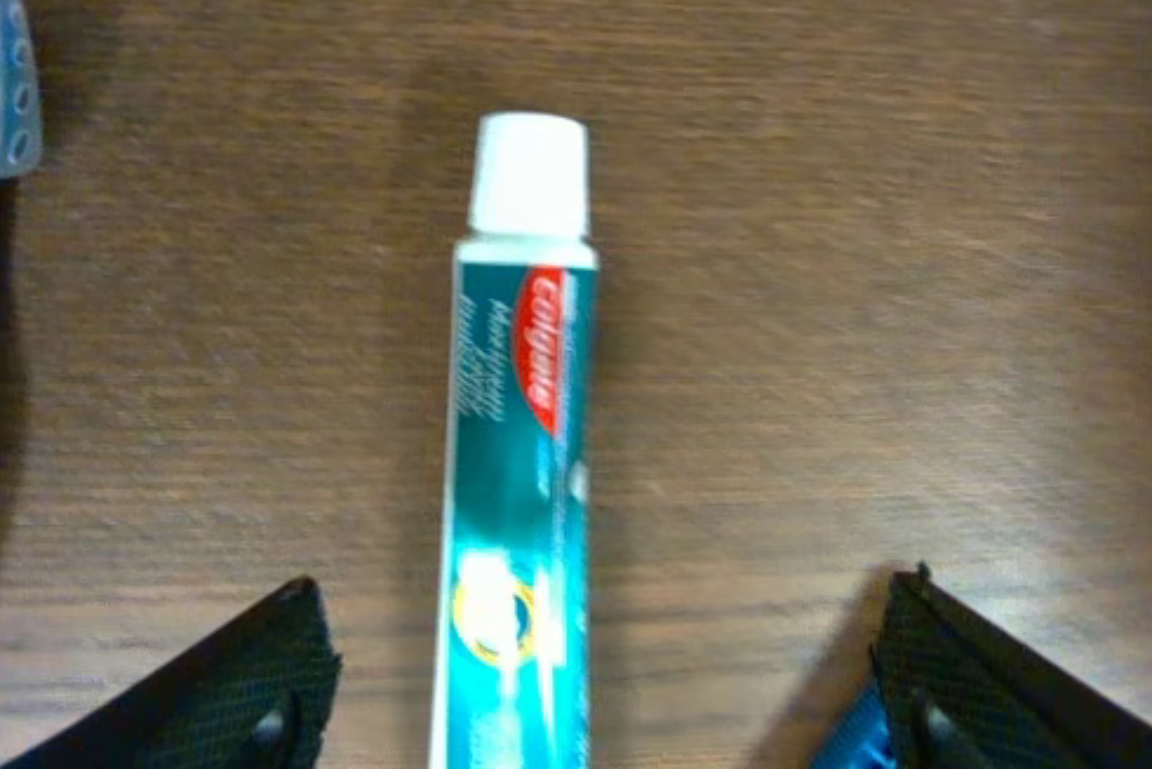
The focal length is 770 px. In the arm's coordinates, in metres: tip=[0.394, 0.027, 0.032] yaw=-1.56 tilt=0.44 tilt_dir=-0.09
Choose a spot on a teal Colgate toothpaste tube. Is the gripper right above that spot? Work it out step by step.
Teal Colgate toothpaste tube: pixel (511, 607)
Going straight down, the gripper lands at: (597, 555)
Offset right in the image ≈ -0.014 m
Offset up in the image ≈ -0.008 m
Image right, in the arm's axes = (cos(yaw), sin(yaw)) = (cos(-1.56), sin(-1.56)) = (0.011, -1.000)
Image up, in the arm's axes = (-sin(yaw), cos(yaw)) = (1.000, 0.011)
Move = offset right × image right + offset up × image up = -0.014 × (0.011, -1.000) + (-0.008) × (1.000, 0.011) = (-0.008, 0.014) m
Goal = tip + move = (0.394, 0.027) + (-0.008, 0.014) = (0.386, 0.041) m
Length of the move = √((-0.008)² + 0.014²) = 0.016 m
Lined up (within 0.02 m)? 0.016 < 0.02, so yes
